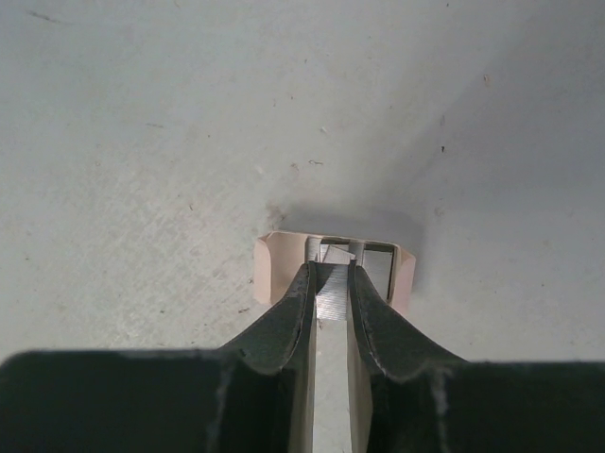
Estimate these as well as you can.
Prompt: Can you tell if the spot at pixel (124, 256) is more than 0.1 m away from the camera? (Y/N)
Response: Y

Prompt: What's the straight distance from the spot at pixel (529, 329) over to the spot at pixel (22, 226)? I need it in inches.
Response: 9.7 in

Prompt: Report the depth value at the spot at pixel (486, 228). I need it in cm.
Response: 16.6 cm

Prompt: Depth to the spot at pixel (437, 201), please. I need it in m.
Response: 0.166 m

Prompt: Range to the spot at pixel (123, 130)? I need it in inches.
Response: 7.2 in

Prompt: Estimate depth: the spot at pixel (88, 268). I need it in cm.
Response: 20.9 cm

